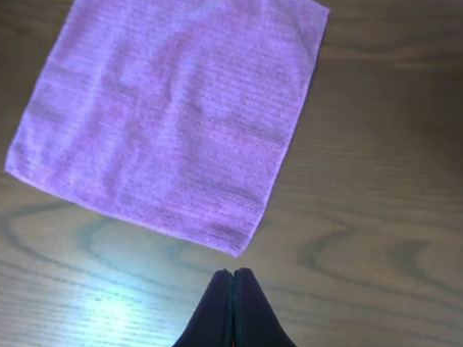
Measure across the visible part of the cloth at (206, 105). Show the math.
Physical size: about 28.8 cm
Opposite edges: (52, 50), (291, 135)
Size in the image = sqrt((291 - 52)^2 + (135 - 50)^2) = 254 px
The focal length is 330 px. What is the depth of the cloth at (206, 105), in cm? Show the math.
Distance = focal length * physical size / size in the image = 330 * 28.8 / 254 = 37.4 cm
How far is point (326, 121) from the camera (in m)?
0.350
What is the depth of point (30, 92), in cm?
37.4
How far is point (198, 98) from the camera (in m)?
0.358
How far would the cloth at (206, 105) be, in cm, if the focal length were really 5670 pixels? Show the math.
Distance = focal length * physical size / size in the image = 5670 * 28.8 / 254 = 642.9 cm
